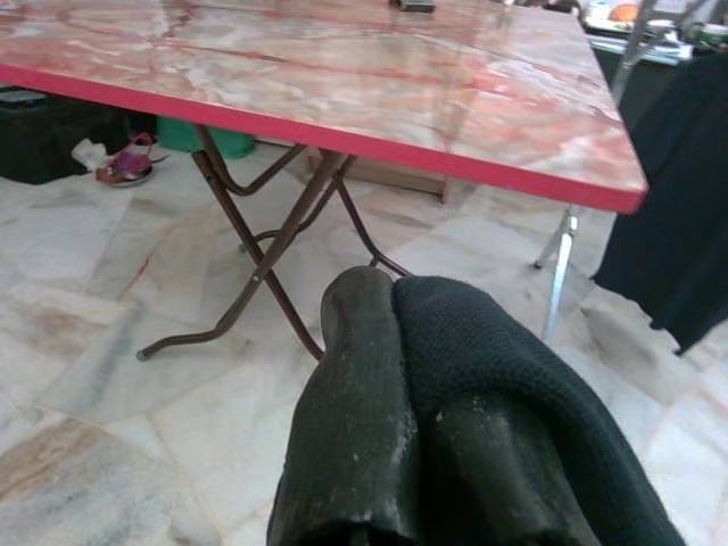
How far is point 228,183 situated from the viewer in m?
0.789

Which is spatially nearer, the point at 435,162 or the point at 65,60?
the point at 435,162

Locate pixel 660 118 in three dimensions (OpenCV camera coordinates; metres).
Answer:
(0.615, -0.326, 0.958)

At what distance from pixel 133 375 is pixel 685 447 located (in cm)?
121.1

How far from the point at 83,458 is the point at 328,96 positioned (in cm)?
87.3

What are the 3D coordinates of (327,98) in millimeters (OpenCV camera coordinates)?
(-30, -136, 354)

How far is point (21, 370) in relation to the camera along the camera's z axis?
1015mm

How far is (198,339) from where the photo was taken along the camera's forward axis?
945 millimetres

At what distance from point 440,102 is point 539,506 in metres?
0.357

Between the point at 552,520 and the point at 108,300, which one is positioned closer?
the point at 552,520

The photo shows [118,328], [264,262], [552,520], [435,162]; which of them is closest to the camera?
[552,520]

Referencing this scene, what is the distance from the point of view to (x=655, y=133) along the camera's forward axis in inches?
38.35

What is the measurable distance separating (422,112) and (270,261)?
489 millimetres

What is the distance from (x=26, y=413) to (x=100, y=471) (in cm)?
23.1

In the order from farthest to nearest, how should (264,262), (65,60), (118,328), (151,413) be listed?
(118,328), (151,413), (264,262), (65,60)

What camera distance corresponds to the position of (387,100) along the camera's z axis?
1.201ft

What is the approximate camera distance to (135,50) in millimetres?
408

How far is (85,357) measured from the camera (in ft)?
3.444

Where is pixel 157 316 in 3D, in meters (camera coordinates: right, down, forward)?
(-0.532, 0.107, 1.167)

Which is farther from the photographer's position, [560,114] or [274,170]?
[274,170]

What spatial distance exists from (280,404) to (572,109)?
81.2cm

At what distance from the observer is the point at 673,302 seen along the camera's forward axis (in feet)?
3.384

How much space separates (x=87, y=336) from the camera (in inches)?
43.36
